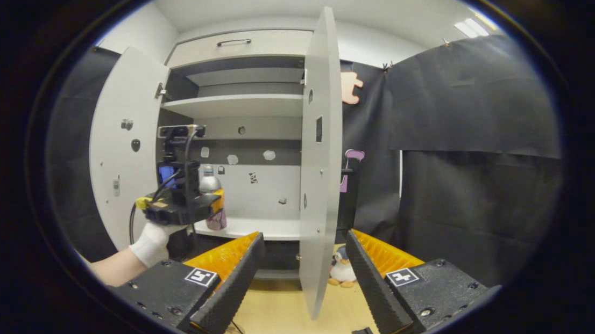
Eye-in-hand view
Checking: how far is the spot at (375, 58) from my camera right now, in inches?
It's roughly 36.5 in from the lens.
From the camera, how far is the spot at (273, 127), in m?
The spot at (273, 127) sits about 0.667 m away.
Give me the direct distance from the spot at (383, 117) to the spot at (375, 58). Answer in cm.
55.0 cm or so.
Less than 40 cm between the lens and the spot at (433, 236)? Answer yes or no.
No.
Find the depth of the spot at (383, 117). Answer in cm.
Around 94.5 cm.
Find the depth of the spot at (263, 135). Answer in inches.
Somewhere near 26.3 in.
